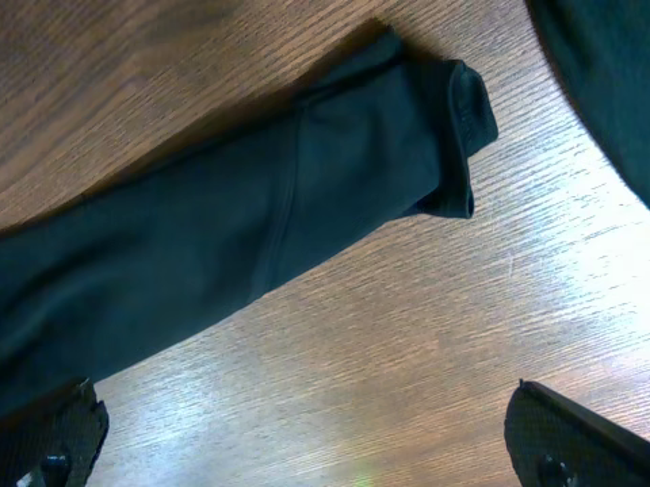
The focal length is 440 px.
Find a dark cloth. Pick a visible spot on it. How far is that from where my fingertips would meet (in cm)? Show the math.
Where the fingertips would meet: at (303, 403), depth: about 9.5 cm
Dark cloth: at (33, 309), depth: about 24.3 cm
Forward = object depth - fingertip depth = 24.3 - 9.5 = 14.8 cm
Right of the fingertips: about -15.1 cm
Down from the fingertips: about 0.3 cm
Total distance = sqrt(forward^2 + right^2 + down^2) = sqrt(14.8^2 + (-15.1)^2 + 0.3^2) = 21.1 cm
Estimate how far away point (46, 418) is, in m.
0.075
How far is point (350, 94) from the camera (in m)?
0.170
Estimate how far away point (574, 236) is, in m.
0.184
